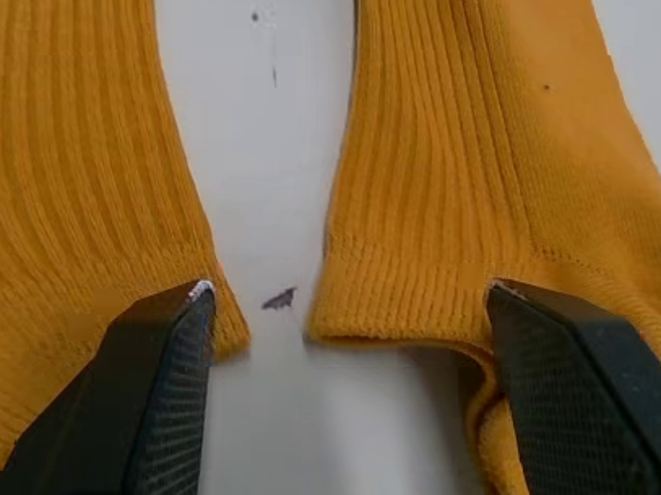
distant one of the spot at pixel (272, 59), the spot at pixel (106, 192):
the spot at pixel (272, 59)
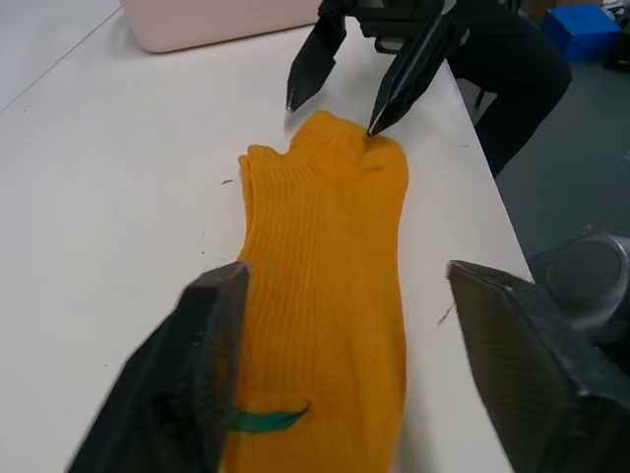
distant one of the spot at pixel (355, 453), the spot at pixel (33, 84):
the spot at pixel (33, 84)
